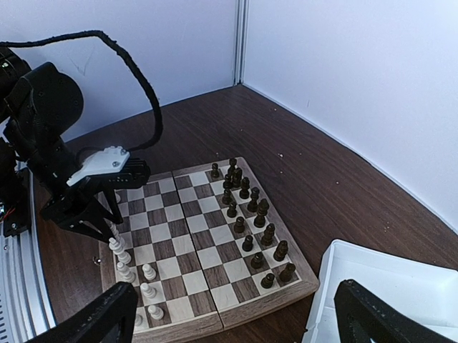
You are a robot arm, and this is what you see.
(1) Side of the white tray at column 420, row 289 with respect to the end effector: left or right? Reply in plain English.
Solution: I'd say right.
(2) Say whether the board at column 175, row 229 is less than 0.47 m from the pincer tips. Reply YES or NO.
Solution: YES.
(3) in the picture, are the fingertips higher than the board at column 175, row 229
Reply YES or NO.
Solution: NO.
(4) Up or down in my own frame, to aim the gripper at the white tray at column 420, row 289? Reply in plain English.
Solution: Move down.
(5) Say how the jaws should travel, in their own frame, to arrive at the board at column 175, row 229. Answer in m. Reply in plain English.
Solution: Move the gripper 0.088 m to the left, 0.137 m down and 0.225 m forward.
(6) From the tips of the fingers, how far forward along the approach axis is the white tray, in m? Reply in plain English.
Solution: 0.123 m in the pointing direction.
